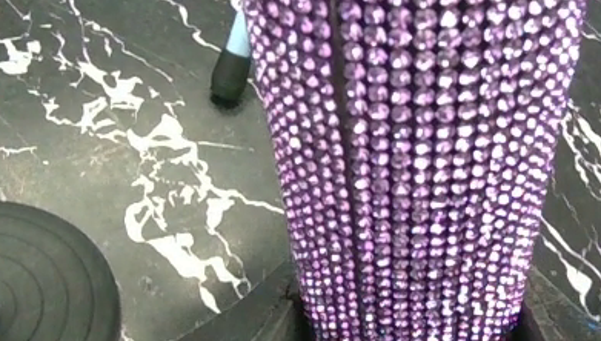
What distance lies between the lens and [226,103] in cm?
39.5

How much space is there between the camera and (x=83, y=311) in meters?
0.32

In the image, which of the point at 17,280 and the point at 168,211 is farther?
the point at 168,211

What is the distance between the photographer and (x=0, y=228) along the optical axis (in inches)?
13.06

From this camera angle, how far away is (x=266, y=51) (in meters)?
0.08

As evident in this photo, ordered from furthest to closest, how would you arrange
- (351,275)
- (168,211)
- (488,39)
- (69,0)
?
(69,0) > (168,211) > (351,275) > (488,39)

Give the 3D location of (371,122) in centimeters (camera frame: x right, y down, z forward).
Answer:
(0.8, -0.5, 7.1)

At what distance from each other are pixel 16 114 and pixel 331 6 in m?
0.33

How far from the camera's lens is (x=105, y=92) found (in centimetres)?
38.0

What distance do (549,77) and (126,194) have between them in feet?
1.01

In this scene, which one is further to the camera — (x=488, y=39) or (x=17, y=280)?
(x=17, y=280)

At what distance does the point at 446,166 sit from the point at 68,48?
350mm

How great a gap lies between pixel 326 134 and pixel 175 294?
274mm

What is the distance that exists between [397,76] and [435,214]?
0.02 meters

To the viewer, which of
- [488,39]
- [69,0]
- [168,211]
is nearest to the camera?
[488,39]

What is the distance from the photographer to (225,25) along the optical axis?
421 millimetres

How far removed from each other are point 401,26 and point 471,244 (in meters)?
0.03

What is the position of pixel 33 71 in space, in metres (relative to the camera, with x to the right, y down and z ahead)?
(-0.136, -0.051, 0.377)

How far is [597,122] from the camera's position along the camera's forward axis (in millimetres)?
460

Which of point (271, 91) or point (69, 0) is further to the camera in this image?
point (69, 0)

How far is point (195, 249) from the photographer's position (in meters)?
0.35

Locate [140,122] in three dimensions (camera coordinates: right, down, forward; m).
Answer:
(-0.082, -0.025, 0.376)

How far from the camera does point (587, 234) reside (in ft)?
1.34
